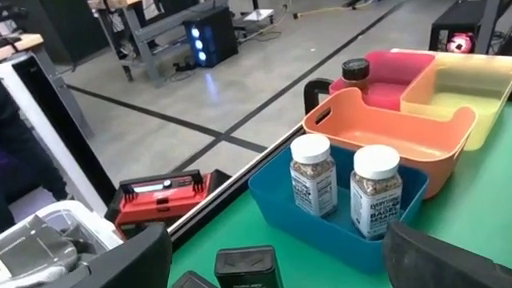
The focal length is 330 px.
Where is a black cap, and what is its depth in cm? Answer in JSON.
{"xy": [356, 66], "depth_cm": 53.1}
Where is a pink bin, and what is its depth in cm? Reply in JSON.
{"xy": [398, 66], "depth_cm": 63.3}
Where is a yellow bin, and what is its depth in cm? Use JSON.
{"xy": [465, 80], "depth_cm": 57.0}
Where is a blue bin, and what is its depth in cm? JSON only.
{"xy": [329, 233], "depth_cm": 35.2}
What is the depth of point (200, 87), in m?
3.078
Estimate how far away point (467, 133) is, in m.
0.379
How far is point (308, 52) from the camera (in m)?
3.218
